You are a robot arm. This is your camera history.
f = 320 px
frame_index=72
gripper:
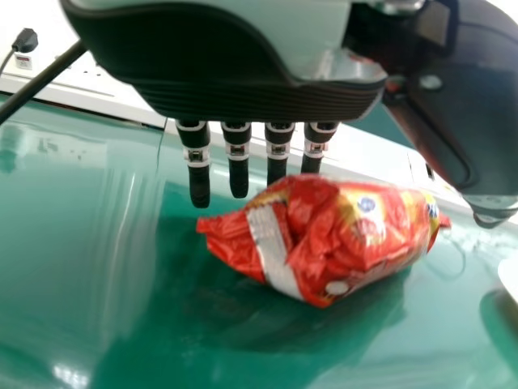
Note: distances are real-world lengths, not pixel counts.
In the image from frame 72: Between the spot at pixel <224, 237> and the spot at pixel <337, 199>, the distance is 0.05 metres.
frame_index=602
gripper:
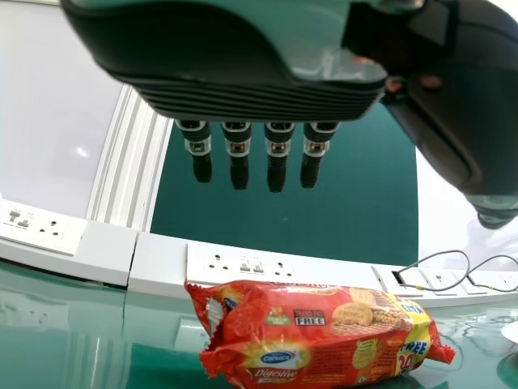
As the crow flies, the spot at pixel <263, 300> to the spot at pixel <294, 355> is 0.03 metres.
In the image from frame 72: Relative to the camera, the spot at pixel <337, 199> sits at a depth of 0.12 metres.
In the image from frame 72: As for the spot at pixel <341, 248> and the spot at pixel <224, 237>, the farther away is the spot at pixel <224, 237>.
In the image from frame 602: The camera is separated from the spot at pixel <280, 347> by 0.13 metres.
